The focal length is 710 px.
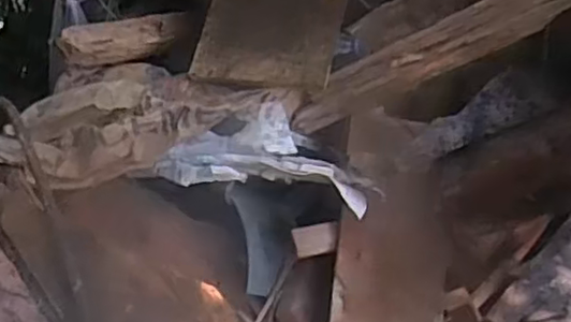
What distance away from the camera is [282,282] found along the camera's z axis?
38.73 inches

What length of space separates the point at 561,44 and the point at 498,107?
0.439ft

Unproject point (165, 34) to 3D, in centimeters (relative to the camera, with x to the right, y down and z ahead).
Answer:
(-18.2, -19.1, 106.8)

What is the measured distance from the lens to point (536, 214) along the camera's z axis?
3.222 feet

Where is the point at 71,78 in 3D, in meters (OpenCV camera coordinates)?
(-0.319, -0.122, 1.039)

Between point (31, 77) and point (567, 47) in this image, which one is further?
point (31, 77)

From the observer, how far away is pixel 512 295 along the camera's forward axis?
76.1 cm

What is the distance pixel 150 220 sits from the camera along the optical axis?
3.319ft

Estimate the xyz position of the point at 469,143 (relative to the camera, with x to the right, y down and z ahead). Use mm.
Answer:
(246, -23, 972)

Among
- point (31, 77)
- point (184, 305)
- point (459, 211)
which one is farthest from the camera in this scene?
point (31, 77)

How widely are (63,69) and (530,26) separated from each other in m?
0.661

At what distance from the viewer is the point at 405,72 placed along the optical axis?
0.954m

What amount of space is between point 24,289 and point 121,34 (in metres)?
0.504

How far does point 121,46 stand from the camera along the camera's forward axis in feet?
3.343

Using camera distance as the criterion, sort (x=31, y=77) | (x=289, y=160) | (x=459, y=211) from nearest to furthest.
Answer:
(x=289, y=160) < (x=459, y=211) < (x=31, y=77)

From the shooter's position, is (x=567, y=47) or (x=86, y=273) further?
(x=567, y=47)

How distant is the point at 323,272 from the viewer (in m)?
0.993

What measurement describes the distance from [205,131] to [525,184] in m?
0.449

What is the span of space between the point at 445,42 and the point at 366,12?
0.142 metres

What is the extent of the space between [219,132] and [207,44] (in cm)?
21.3

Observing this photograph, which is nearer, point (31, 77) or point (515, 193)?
point (515, 193)

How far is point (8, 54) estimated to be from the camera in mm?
1208

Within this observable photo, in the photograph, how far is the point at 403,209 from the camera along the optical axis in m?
0.968
